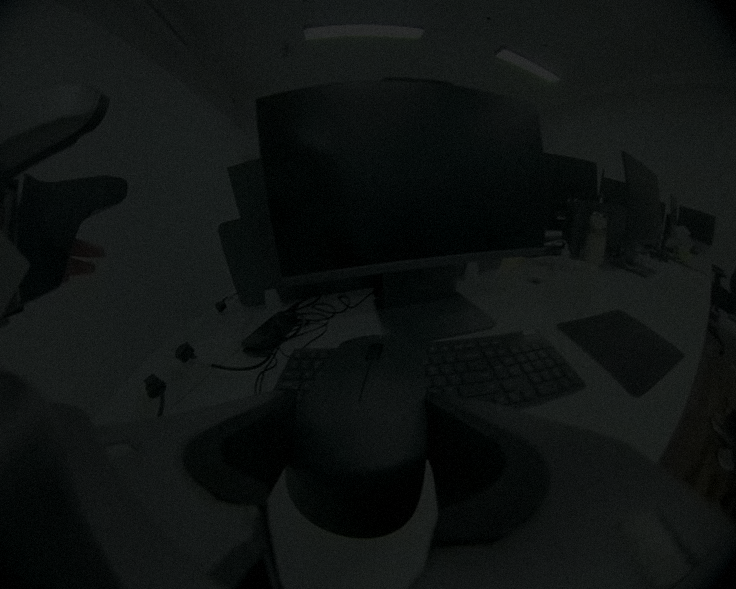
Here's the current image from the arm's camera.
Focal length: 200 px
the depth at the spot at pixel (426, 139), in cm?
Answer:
27.1
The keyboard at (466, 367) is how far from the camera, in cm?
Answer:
24.8
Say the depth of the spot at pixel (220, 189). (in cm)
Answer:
169.9
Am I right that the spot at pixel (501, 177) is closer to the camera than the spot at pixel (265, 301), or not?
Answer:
Yep
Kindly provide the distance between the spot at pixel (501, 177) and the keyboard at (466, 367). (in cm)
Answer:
33.2
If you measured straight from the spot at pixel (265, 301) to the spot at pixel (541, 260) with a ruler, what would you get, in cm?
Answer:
101.5
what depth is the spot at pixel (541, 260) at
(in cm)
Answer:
68.1
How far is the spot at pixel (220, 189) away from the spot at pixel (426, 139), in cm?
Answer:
235.2
